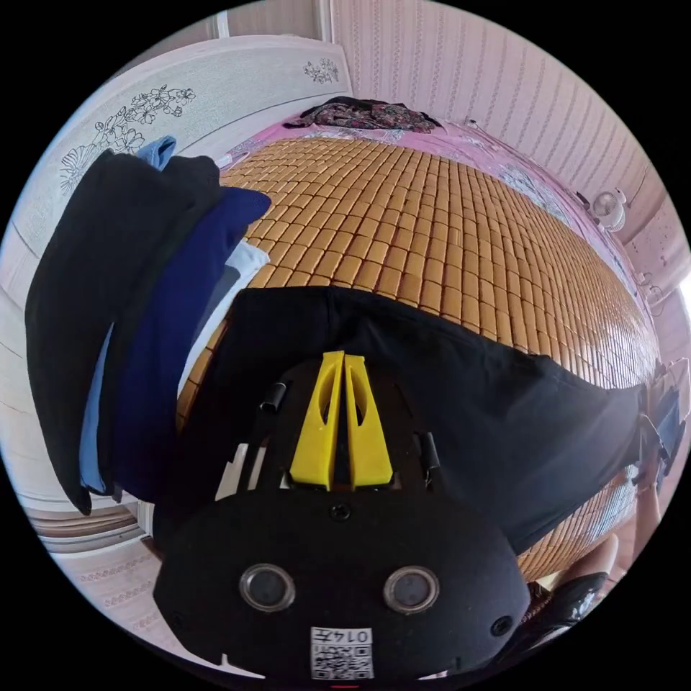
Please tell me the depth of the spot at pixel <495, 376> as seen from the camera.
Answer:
8.0 in
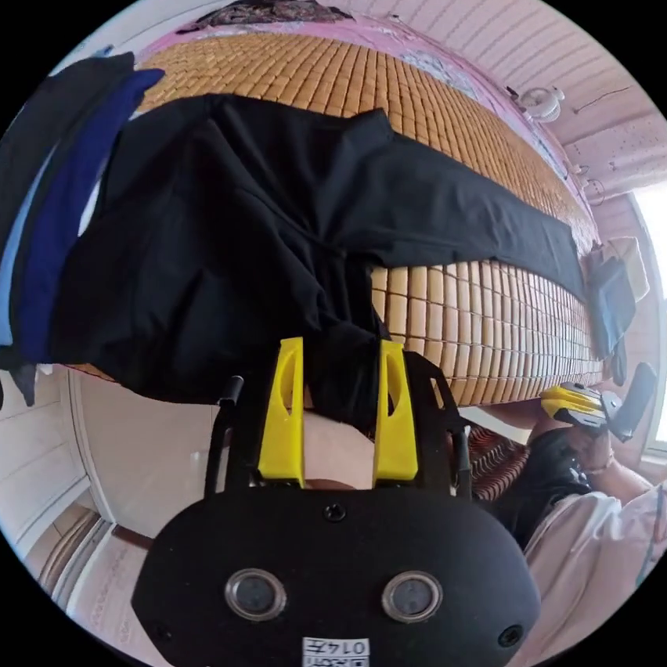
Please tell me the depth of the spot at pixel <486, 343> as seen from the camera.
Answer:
11.3 in
